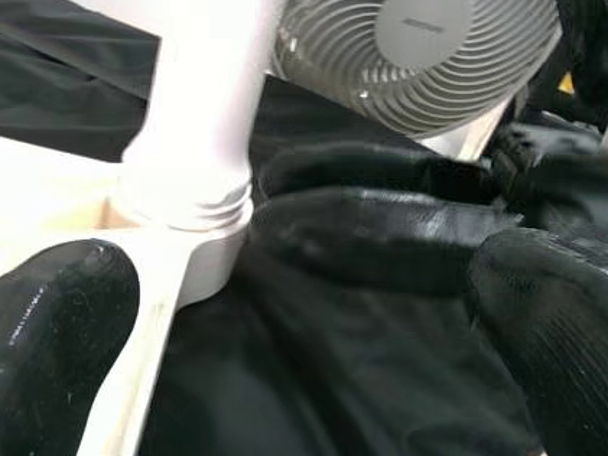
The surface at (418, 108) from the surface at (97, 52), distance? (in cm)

Best guess: 26.8 cm.

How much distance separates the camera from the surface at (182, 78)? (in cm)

Somewhere near 19.0 cm.

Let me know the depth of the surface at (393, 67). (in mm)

Somewhere near 470 mm.

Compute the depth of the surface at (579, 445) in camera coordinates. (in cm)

Close to 7.4 cm.

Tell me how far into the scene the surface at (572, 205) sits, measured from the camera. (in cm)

Its depth is about 16.1 cm.

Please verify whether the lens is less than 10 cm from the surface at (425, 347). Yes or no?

No

